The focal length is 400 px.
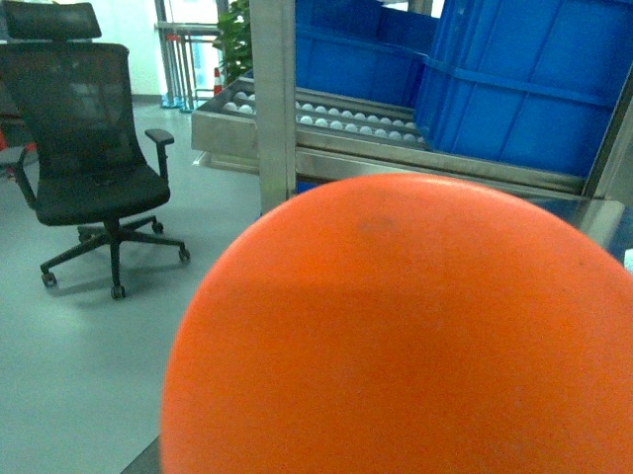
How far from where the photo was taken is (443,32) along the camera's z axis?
84.5 cm

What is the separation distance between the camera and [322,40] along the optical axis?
1.088m

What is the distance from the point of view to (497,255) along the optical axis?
0.073 metres

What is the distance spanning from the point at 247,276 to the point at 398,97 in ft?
4.097

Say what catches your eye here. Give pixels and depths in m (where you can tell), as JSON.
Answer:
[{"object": "black office chair", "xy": [84, 148]}, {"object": "capacitor", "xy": [406, 331], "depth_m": 0.065}, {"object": "roller conveyor", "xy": [336, 118], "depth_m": 1.030}, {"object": "steel upright post", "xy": [274, 99], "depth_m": 0.651}]

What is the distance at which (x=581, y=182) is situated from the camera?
2.573ft

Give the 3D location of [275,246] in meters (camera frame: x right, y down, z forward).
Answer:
(-0.009, 0.000, 0.076)

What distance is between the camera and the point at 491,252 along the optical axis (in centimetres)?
7.4

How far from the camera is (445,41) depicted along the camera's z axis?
832mm

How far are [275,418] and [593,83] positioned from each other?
2.954 ft

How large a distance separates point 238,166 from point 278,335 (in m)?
0.747

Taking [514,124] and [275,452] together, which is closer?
[275,452]

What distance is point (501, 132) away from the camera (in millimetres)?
784

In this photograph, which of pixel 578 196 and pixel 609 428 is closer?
pixel 609 428

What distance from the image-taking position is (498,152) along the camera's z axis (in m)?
0.804

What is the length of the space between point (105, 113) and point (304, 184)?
148.2 centimetres

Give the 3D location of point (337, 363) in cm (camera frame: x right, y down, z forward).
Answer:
(0.2, 1.9, 6.4)

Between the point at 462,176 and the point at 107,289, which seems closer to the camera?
the point at 462,176
